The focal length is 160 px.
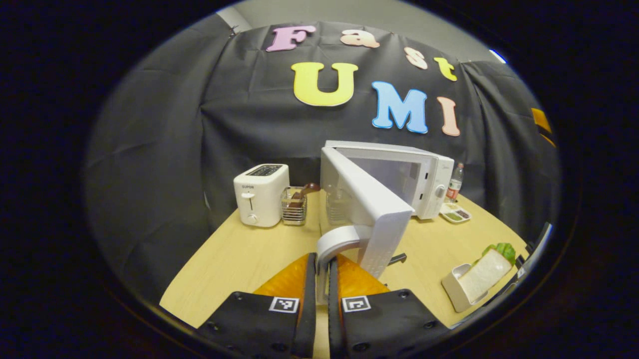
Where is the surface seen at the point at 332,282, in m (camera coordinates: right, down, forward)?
(0.008, 0.076, 0.087)

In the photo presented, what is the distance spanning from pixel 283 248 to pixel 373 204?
381 mm

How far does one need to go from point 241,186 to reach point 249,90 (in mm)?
612

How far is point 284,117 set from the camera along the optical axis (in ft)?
2.33

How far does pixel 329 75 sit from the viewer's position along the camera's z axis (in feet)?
2.17

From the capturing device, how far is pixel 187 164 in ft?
1.95

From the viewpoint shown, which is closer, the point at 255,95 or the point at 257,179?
the point at 257,179

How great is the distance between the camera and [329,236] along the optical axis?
0.13 metres

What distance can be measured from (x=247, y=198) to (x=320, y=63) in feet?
2.74

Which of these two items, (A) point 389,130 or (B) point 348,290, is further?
(A) point 389,130

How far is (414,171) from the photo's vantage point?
48.6cm

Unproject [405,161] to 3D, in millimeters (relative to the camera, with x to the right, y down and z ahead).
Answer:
(256, -73, 427)

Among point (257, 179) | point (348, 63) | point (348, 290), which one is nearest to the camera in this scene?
point (348, 290)

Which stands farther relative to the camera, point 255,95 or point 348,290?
point 255,95

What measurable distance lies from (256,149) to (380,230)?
0.79m

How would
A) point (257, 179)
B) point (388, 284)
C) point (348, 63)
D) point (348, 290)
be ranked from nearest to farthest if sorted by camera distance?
point (348, 290)
point (388, 284)
point (257, 179)
point (348, 63)

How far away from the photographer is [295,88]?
667 mm

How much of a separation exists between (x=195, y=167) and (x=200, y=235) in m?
0.44

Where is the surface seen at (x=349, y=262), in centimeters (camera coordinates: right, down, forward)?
(2.4, 7.5, 11.5)

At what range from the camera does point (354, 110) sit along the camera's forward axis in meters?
0.72

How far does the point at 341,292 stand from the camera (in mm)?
76

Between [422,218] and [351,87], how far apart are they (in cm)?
76.8

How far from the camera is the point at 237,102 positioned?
65.3 cm
